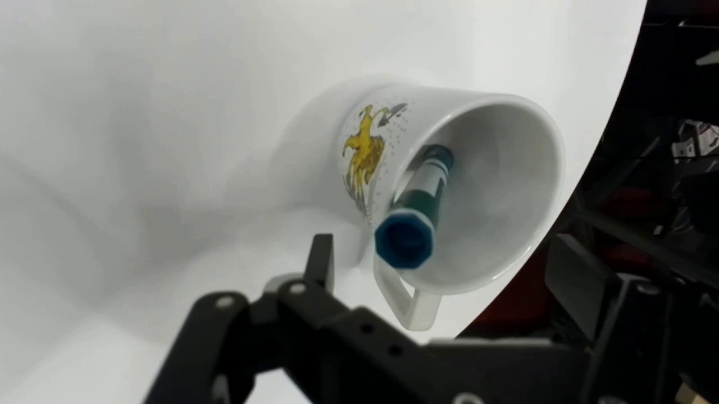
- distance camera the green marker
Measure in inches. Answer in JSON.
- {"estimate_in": 6.1}
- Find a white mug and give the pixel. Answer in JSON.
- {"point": [499, 191]}
